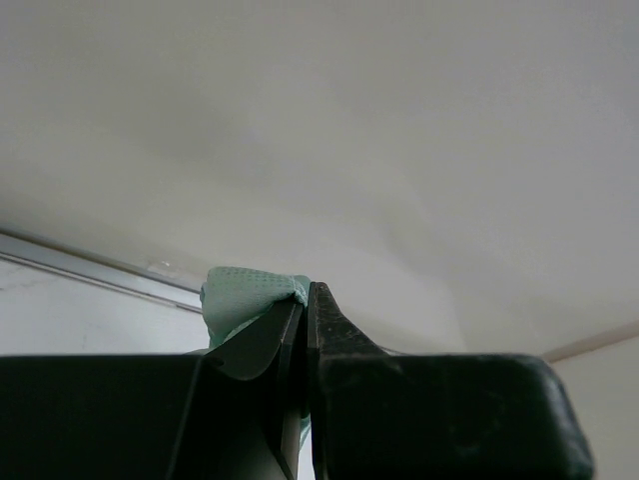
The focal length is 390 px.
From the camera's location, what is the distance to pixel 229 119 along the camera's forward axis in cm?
32.7

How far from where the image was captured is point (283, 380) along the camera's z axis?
77 mm

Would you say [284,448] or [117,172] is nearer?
[284,448]

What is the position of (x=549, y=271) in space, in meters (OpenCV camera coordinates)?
(0.326, 0.037, 0.555)

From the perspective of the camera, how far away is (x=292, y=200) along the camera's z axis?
0.413 m

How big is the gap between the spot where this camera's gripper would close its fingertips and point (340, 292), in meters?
0.440

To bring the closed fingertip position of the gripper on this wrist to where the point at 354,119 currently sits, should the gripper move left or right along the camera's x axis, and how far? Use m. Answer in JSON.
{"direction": "right", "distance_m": 0.034}

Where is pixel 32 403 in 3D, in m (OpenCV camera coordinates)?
(-0.024, 0.013, 0.031)

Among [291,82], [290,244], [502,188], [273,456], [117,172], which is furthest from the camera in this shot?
[290,244]

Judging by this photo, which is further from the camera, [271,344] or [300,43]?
[300,43]

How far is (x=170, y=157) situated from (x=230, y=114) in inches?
3.07

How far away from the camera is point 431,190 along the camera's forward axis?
1.338 feet

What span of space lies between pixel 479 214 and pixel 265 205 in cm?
24.2

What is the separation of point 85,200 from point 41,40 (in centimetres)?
17.2

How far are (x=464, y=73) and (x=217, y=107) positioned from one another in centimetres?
19.9

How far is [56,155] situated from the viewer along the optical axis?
1.155 ft

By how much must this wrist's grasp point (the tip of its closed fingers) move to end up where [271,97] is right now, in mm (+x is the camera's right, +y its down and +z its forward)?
(-35, -135, 162)

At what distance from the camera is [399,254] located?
0.504 meters

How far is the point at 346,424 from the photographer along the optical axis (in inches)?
1.21

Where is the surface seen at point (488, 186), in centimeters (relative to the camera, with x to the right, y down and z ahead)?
(17.4, -6.2, 40.6)

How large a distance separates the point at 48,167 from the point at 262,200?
20.2 centimetres

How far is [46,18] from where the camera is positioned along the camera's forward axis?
0.257 m

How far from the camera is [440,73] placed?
303 millimetres

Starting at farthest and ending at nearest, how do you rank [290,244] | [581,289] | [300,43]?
1. [581,289]
2. [290,244]
3. [300,43]

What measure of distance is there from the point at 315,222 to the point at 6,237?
348mm

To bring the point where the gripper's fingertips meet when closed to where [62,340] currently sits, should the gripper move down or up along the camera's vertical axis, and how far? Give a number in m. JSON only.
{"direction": "down", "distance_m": 0.087}

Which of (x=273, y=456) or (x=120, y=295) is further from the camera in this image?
(x=120, y=295)
